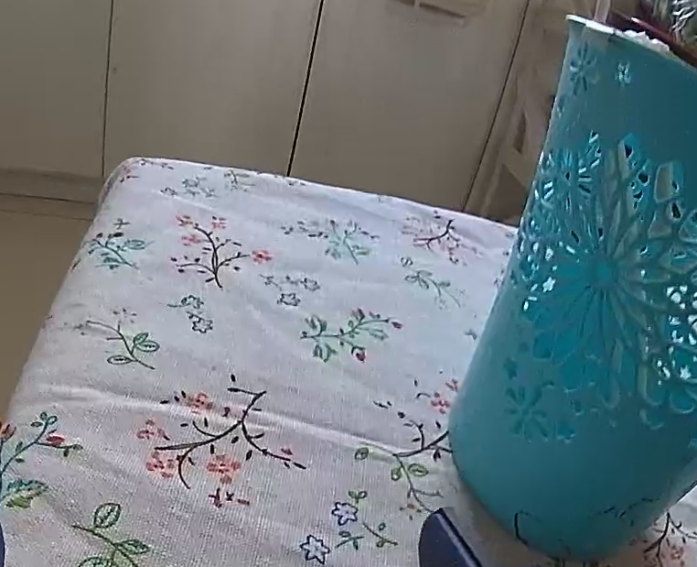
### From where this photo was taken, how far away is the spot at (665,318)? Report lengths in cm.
About 13.1 cm

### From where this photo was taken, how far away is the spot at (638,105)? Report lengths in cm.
About 12.2 cm

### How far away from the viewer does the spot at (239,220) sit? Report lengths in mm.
About 306 mm

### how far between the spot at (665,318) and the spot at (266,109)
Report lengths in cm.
About 98.0 cm

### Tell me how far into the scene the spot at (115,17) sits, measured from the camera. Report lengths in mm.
About 886 mm

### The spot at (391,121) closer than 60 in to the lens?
Yes

